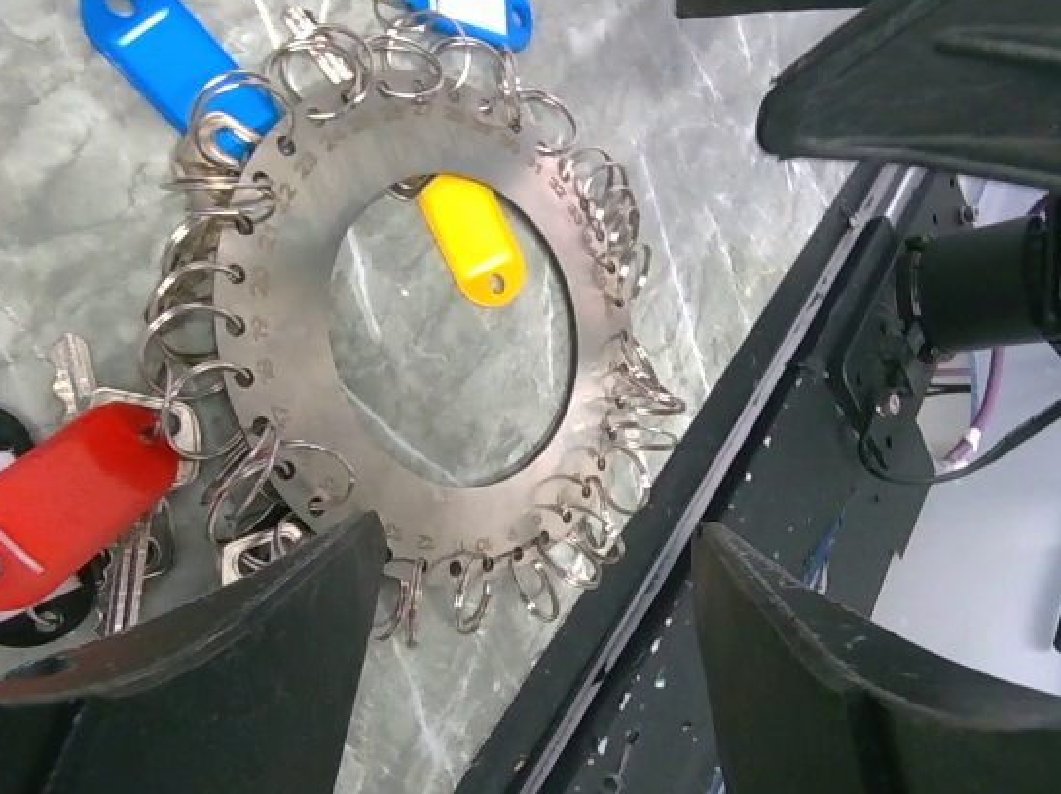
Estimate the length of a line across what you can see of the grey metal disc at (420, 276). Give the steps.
Actual size ≈ 12.4 cm
Edge pixels: (418, 104), (425, 558)
Size in the image = √((425 - 418)² + (558 - 104)²) = 454 px
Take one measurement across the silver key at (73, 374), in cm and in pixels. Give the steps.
Actual size ≈ 1.6 cm
Edge pixels: (69, 333), (77, 412)
Size in the image = √((77 - 69)² + (412 - 333)²) = 79 px
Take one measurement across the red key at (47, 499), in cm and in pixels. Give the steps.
Actual size ≈ 2.2 cm
Edge pixels: (19, 460), (88, 557)
Size in the image = √((88 - 19)² + (557 - 460)²) = 119 px
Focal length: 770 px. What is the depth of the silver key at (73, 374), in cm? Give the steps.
Depth = focal length · actual size / size in the image = 770 · 1.6 / 79 = 15.6 cm
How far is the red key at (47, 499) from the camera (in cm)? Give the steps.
Depth = focal length · actual size / size in the image = 770 · 2.2 / 119 = 14.2 cm
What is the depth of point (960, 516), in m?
0.444
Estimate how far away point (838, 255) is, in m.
0.374
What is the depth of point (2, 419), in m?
0.145
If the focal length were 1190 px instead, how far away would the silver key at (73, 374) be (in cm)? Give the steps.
Depth = focal length · actual size / size in the image = 1190 · 1.6 / 79 = 24.1 cm
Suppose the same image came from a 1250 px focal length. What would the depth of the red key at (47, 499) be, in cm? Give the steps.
Depth = focal length · actual size / size in the image = 1250 · 2.2 / 119 = 23.1 cm
